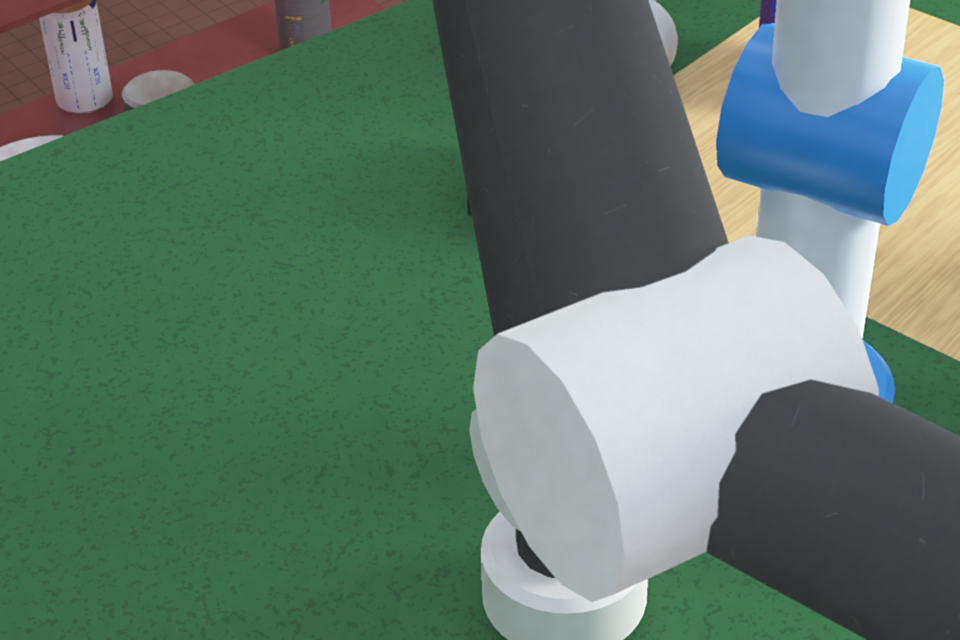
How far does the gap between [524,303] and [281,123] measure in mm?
424

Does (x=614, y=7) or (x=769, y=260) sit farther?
(x=614, y=7)

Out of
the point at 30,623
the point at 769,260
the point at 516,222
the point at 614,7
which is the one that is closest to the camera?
the point at 769,260

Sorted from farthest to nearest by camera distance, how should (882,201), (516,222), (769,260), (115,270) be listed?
(115,270) > (882,201) > (516,222) > (769,260)

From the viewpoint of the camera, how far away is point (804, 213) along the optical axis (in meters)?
0.727

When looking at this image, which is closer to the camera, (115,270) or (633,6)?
(633,6)

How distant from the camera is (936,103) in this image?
0.723 m

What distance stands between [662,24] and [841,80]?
1.178 feet

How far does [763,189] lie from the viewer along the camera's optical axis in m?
0.742

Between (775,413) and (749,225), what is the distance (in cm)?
65.0

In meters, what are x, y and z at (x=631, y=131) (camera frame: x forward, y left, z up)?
(0.358, -0.030, 0.038)

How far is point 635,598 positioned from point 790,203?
0.565 ft

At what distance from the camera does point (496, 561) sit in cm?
72.8

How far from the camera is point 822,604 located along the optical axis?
0.318 meters

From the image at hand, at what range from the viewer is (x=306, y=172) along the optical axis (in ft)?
3.292

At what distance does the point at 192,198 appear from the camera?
986 millimetres

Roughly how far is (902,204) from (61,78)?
152.9 cm

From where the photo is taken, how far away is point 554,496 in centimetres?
33.1

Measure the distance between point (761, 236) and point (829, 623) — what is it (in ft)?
0.537

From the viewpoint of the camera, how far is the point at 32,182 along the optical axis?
1.001 metres

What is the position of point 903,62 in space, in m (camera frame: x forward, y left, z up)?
(0.700, -0.165, 0.101)

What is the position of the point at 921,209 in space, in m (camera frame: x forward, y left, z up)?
(0.965, -0.238, 0.059)
